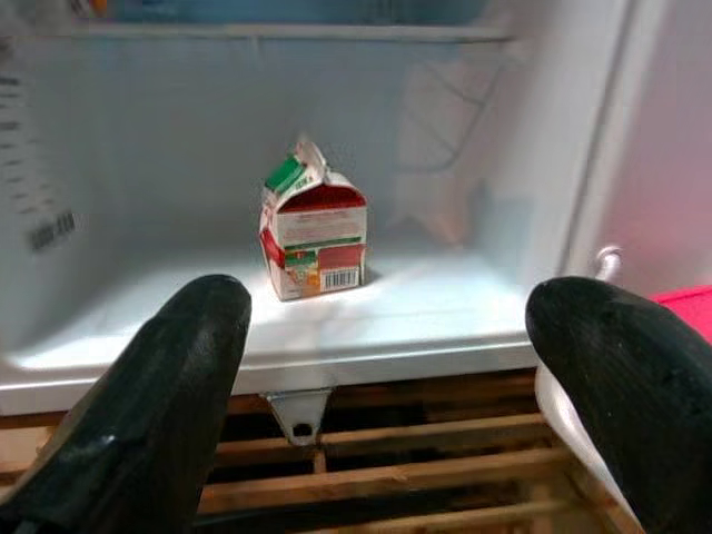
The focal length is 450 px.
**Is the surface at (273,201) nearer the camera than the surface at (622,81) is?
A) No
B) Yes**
A) No

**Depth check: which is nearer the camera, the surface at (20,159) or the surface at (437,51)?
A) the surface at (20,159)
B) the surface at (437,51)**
A) the surface at (20,159)

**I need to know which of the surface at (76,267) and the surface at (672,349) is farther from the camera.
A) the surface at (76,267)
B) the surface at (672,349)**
A) the surface at (76,267)

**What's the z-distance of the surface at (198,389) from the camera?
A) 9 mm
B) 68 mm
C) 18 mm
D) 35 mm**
B) 68 mm

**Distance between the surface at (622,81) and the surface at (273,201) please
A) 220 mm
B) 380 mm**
A) 220 mm

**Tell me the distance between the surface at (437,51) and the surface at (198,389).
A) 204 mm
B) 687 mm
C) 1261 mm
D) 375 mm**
D) 375 mm

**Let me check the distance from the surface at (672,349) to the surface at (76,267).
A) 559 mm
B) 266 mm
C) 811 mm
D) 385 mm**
D) 385 mm

